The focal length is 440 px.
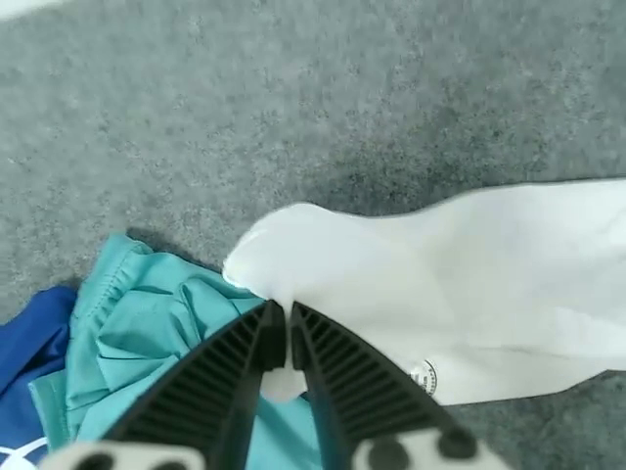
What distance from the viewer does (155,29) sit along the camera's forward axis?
0.353 metres

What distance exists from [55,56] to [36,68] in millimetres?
19

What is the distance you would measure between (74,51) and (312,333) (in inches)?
14.24

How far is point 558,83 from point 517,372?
192mm

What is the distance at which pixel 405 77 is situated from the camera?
0.315 m

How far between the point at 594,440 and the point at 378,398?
24.5 cm

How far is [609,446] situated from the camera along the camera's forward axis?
258mm

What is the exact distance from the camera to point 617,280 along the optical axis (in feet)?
0.805

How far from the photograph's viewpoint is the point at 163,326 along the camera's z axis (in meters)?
0.286

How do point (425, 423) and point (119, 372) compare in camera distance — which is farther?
point (119, 372)

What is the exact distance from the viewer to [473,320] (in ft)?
0.802

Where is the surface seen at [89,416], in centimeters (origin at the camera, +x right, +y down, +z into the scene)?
(-13.0, 10.5, 25.9)

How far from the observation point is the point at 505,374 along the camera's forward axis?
246 mm

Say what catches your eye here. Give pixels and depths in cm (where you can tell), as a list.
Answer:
- blue shirt (29, 363): 28.6 cm
- white shirt (430, 284)
- teal shirt (148, 334): 28.6 cm

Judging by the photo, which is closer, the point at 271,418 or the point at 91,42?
the point at 271,418

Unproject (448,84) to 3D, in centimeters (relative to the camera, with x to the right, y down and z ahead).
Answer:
(9.6, -10.6, 30.9)

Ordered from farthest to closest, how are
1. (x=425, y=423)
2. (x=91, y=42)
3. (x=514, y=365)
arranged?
(x=91, y=42)
(x=514, y=365)
(x=425, y=423)

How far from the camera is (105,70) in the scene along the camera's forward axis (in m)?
0.356
